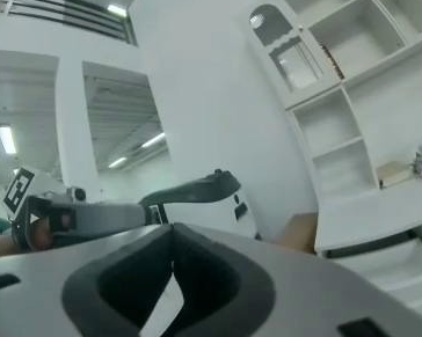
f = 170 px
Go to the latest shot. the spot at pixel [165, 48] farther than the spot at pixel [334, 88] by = 32 inches
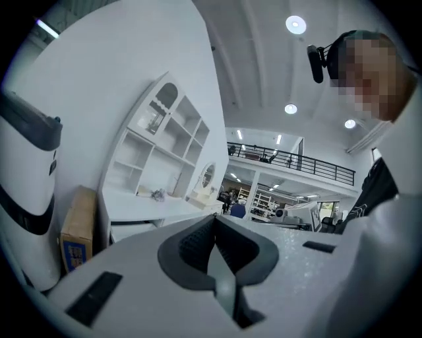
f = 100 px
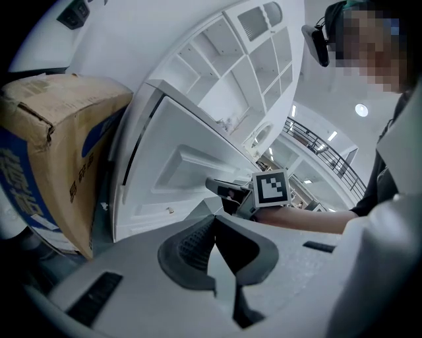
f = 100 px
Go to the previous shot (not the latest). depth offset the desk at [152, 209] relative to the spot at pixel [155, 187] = -19 inches
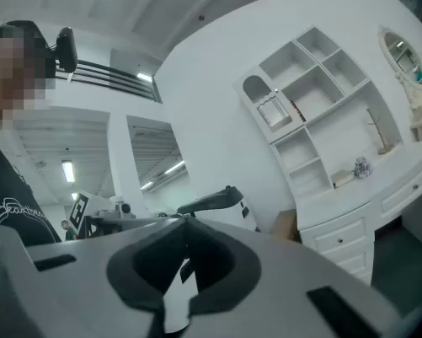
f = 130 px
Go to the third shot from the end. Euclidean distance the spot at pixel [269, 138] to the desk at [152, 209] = 259 inches
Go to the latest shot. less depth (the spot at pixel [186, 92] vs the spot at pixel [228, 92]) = The spot at pixel [228, 92]
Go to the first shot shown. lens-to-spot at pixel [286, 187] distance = 46 inches
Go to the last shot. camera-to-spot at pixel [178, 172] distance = 178 inches
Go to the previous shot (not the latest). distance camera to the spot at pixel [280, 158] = 181 inches
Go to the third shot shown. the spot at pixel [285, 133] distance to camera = 141 inches
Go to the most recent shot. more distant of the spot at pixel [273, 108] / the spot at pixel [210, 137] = The spot at pixel [210, 137]
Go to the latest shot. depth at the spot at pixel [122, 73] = 67 inches
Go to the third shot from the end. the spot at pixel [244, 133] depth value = 226 inches
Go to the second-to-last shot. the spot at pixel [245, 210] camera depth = 7 inches
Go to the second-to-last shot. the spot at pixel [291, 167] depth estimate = 135 inches
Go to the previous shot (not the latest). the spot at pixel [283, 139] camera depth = 143 inches
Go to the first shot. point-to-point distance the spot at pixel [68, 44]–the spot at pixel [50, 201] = 71 inches
